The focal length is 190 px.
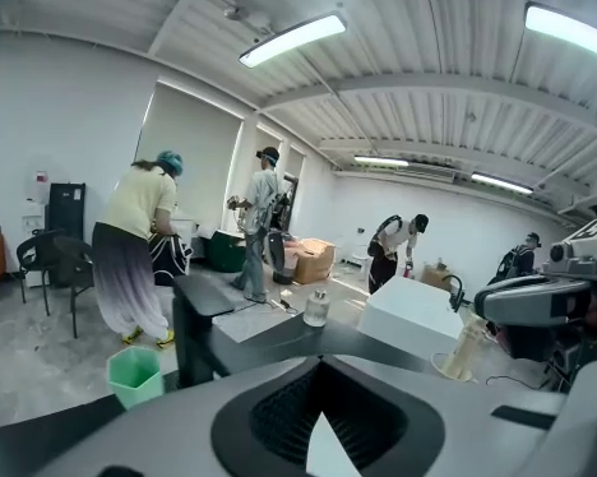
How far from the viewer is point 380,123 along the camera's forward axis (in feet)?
9.553

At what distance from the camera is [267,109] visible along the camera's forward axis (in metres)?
2.954

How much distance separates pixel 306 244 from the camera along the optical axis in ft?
11.594

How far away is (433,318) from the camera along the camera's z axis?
112.6 cm

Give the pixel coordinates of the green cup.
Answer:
(135, 376)

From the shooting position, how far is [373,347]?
426 mm

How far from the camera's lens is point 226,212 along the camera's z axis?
3338 mm

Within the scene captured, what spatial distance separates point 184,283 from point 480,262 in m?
5.258

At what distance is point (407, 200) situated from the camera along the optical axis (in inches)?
173.65

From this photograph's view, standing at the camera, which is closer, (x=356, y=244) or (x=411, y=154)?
(x=411, y=154)

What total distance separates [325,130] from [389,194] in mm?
2279

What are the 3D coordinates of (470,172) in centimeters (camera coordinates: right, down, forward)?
(344.3, -146.3, 303.0)

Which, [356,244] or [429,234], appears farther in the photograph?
[356,244]

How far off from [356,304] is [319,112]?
10.710ft

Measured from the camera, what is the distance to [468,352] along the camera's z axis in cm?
22.9

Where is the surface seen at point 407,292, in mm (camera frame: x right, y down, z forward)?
(1060, 514, 1647)

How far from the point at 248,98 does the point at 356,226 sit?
3.903 metres

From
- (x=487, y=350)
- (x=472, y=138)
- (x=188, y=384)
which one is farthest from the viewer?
(x=472, y=138)
